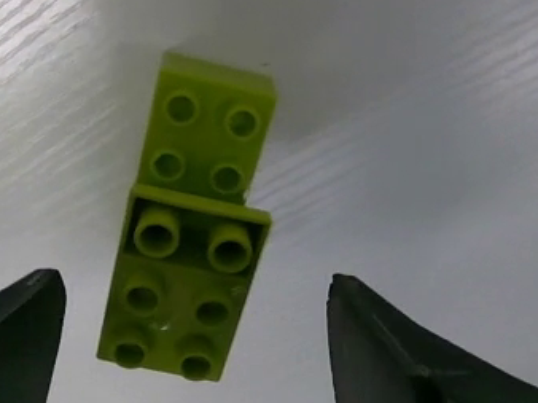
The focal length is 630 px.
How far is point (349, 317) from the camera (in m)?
0.120
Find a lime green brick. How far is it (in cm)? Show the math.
Location: (214, 109)
Edges: (150, 116), (263, 143)
Apparent size = sqrt((263 - 150)**2 + (143 - 116)**2) = 116 px
Real size ~ 2.9 cm
Distance = focal length * real size / apparent size = 630 * 2.9 / 116 = 15.8 cm
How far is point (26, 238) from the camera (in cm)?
20.2
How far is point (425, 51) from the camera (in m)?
0.174
